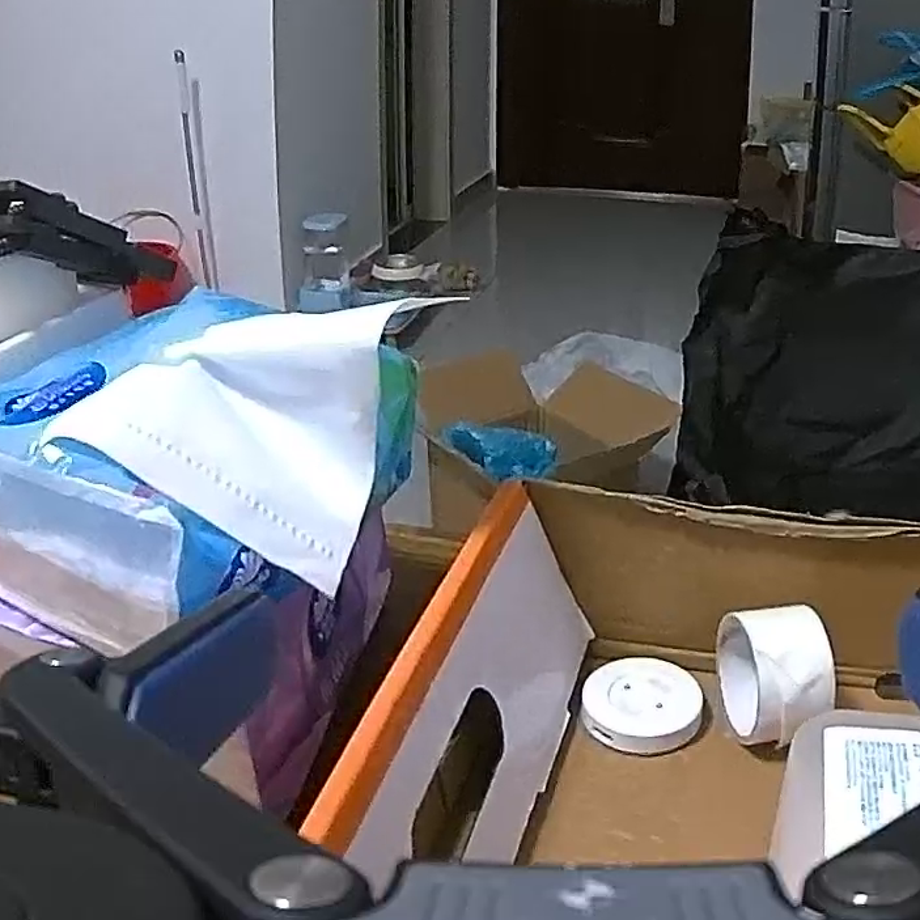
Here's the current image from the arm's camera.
Quick one: depth of the cardboard box located at (598, 419)?
177.0cm
Check whether the width of the round white plastic disc located at (635, 703) is under 8.2cm. Answer yes or no.
Yes
Find the depth of the round white plastic disc located at (635, 703).
31.3cm
